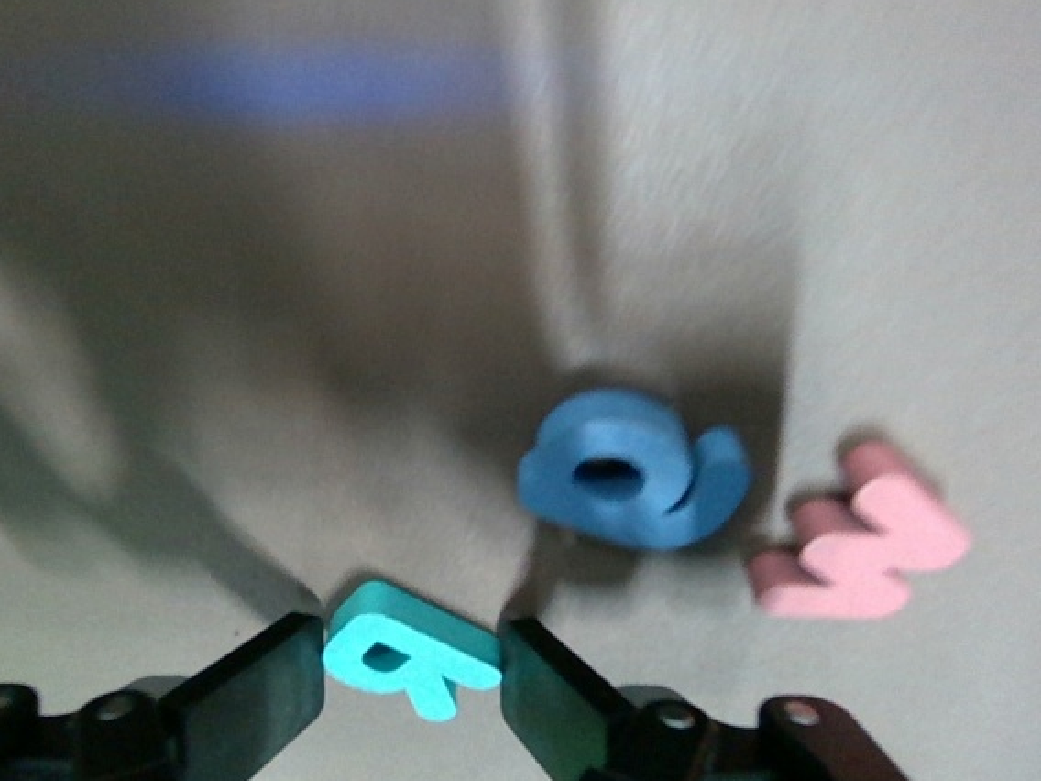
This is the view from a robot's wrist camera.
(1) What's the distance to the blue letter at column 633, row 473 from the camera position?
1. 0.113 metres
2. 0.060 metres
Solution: 1
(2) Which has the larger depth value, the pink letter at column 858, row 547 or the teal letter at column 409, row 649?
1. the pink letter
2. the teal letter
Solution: 2
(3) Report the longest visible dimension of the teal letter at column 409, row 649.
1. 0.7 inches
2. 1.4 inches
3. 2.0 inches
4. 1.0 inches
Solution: 2
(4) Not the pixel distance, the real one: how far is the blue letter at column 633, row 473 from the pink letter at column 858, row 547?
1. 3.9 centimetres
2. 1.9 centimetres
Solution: 1
